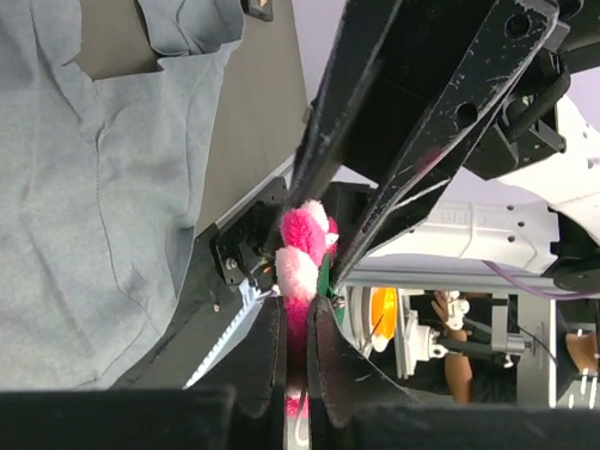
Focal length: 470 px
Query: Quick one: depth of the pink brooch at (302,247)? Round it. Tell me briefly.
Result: It's 14 cm away.
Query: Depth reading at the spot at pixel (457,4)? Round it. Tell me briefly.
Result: 17 cm.
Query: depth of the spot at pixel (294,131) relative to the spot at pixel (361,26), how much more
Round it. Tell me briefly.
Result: It's 55 cm farther away.
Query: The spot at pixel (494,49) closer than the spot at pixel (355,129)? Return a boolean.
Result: True
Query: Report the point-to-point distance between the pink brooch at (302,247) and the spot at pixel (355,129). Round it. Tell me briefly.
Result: That's roughly 9 cm.
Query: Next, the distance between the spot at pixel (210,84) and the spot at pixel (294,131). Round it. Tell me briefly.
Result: Straight line: 26 cm.
